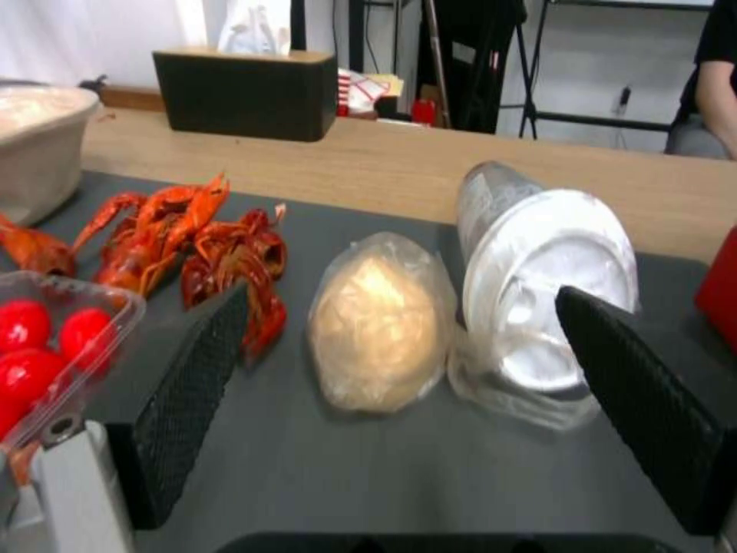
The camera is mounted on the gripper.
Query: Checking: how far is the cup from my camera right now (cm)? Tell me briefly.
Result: Roughly 18.3 centimeters.
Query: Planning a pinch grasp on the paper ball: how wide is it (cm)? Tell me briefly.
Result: Roughly 9.1 centimeters.
